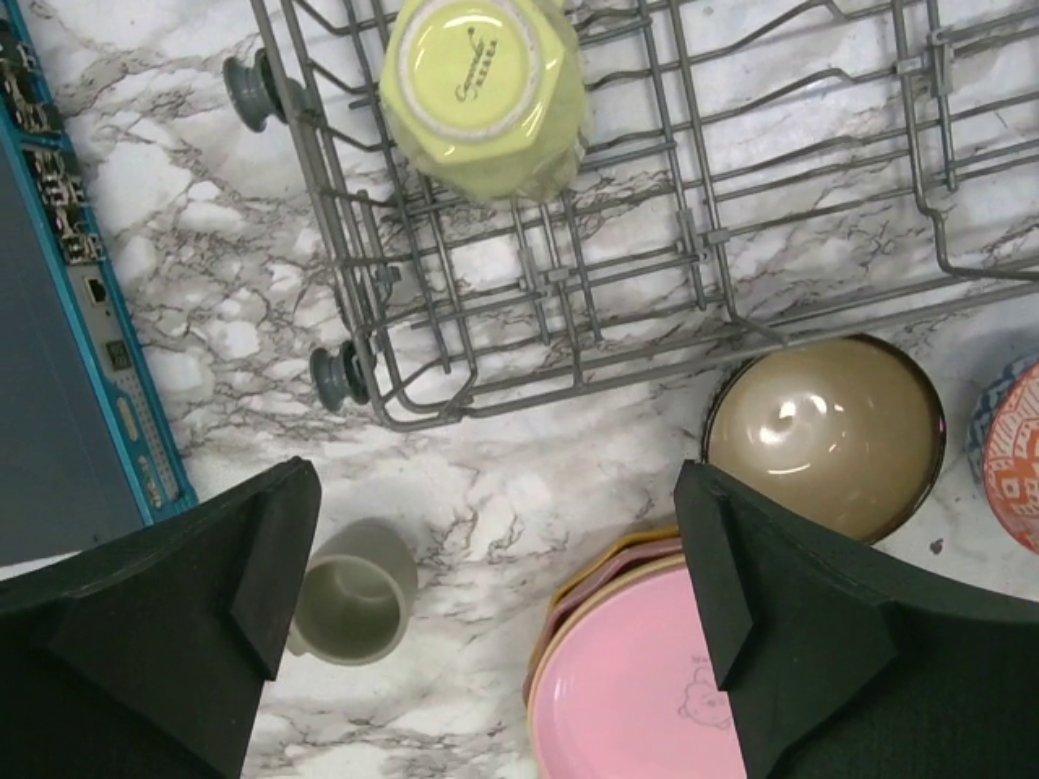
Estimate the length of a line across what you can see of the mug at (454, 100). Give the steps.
Real size ≈ 7.4 cm
Edges: (382, 100), (586, 100)
Apparent size = 586 − 382 = 204 px
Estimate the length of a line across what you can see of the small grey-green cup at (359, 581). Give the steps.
Real size ≈ 7.9 cm
Edges: (340, 665), (374, 521)
Apparent size = √((374 − 340)² + (665 − 521)²) = 148 px
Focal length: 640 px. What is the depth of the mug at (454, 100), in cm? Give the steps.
Distance = focal length × real size / apparent size = 640 × 7.4 / 204 = 23.2 cm
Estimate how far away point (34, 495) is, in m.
0.342
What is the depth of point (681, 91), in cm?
31.8
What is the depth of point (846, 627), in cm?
7.7
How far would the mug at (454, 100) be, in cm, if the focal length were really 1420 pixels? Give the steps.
Distance = focal length × real size / apparent size = 1420 × 7.4 / 204 = 51.5 cm
